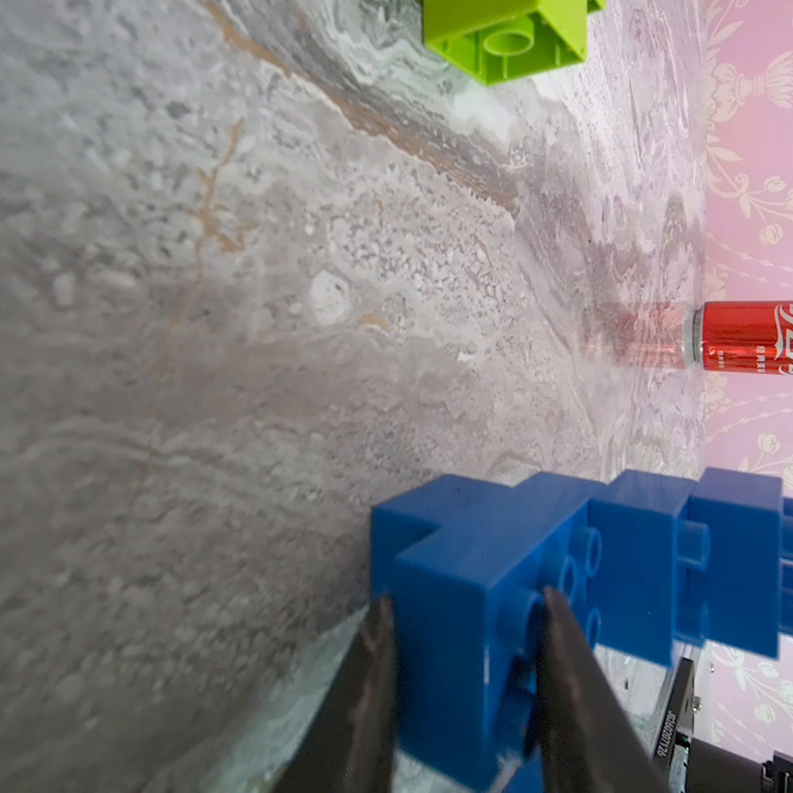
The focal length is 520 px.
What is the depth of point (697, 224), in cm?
53.4
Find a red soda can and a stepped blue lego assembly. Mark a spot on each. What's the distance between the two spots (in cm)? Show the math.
Red soda can: at (764, 338), depth: about 47.5 cm
Stepped blue lego assembly: at (615, 557), depth: about 11.7 cm
Offset in the image plane: about 24.0 cm
Depth offset = 47.5 - 11.7 = 35.8 cm
Distance = sqrt(offset in the image plane^2 + depth offset^2) = sqrt(24.0^2 + 35.8^2) = 43.1 cm
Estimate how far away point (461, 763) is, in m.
0.082
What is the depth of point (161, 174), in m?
0.075
